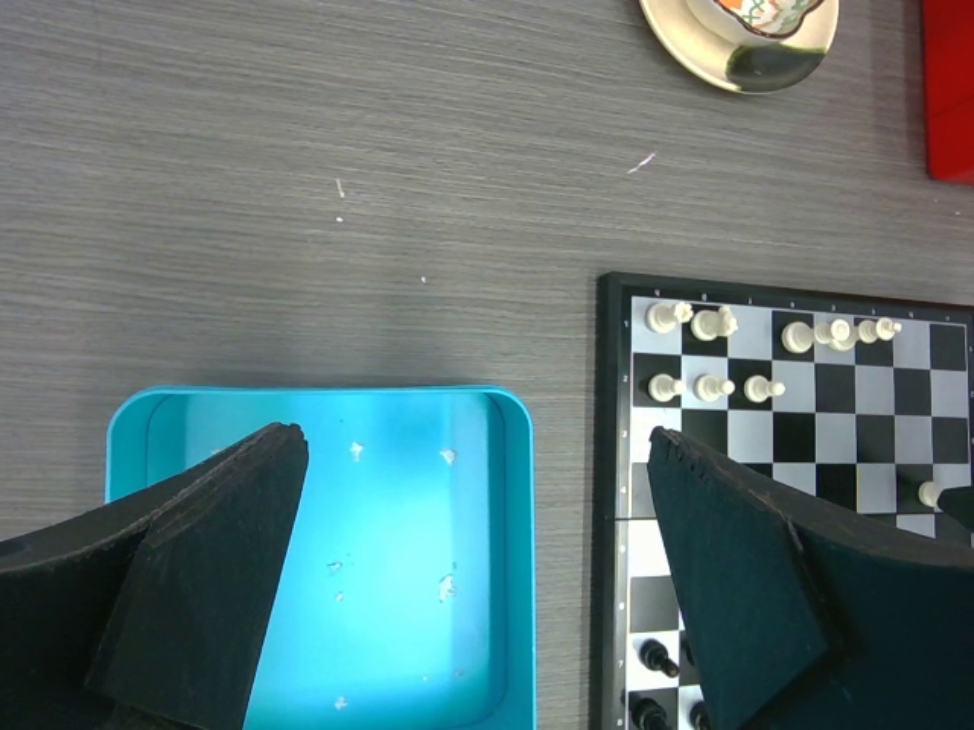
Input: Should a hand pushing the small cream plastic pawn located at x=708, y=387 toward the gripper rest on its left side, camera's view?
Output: no
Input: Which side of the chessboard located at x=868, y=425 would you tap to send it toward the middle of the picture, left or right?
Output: right
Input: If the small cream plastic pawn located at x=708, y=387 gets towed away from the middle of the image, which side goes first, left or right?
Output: right
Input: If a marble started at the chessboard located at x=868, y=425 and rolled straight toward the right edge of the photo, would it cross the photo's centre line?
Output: no
